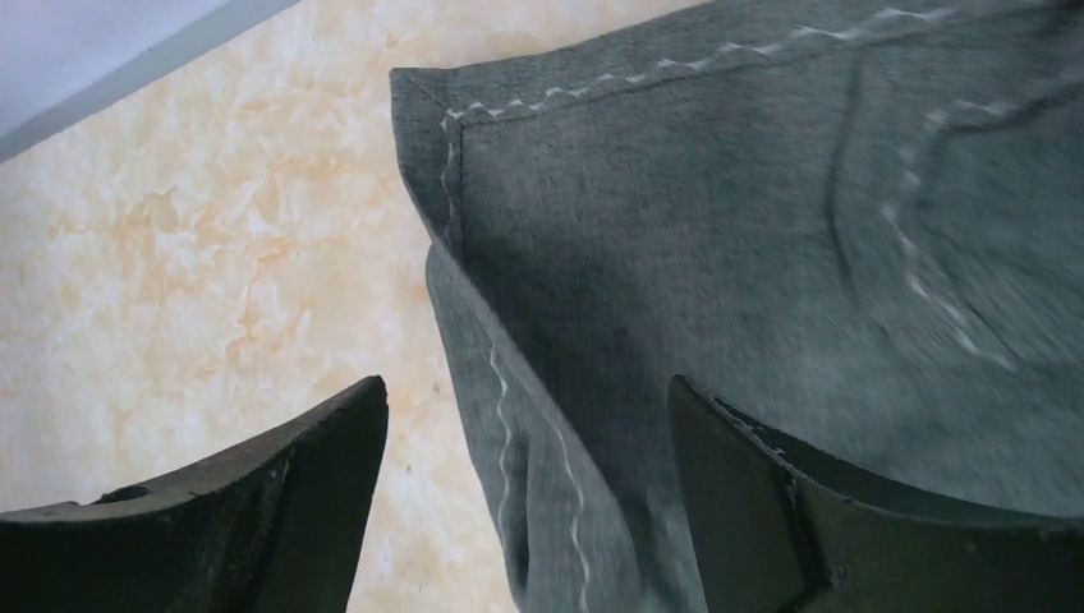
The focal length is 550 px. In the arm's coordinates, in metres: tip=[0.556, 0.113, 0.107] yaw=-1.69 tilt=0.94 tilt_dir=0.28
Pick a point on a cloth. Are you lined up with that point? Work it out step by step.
Cloth: at (747, 194)
Where the gripper would land if it went straight down: (622, 358)
Error right in the picture ≈ 0.046 m
Error up in the picture ≈ 0.060 m
Picture right, in the arm's axes = (cos(yaw), sin(yaw)) = (cos(-1.69), sin(-1.69)) = (-0.119, -0.993)
Picture up, in the arm's axes = (-sin(yaw), cos(yaw)) = (0.993, -0.119)
Move = error right × picture right + error up × picture up = 0.046 × (-0.119, -0.993) + 0.060 × (0.993, -0.119) = (0.054, -0.053) m
Target = tip + move = (0.556, 0.113) + (0.054, -0.053) = (0.610, 0.060) m
Distance to move = √(0.054² + (-0.053)²) = 0.076 m
Lined up (within 0.02 m)? 0.076 ≥ 0.02, so no
